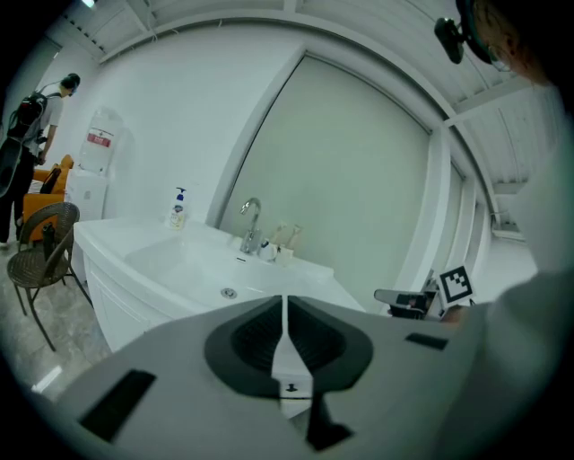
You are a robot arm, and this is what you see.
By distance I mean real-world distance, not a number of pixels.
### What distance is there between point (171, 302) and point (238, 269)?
Roughly 15.4 inches

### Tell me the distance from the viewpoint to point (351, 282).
Roughly 37.3 inches

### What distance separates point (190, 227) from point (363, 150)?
Roughly 49.1 inches

